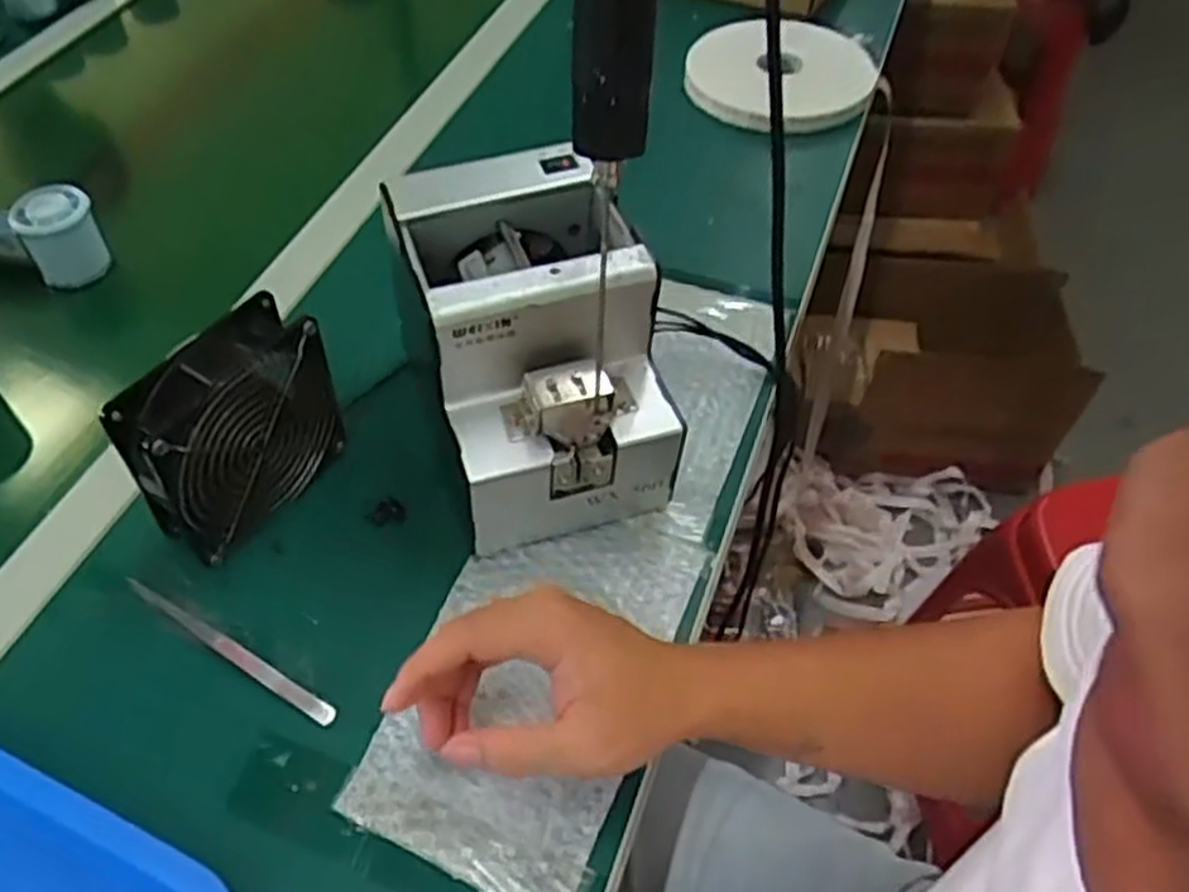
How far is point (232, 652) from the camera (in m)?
0.49
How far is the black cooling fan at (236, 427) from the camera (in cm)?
52.0
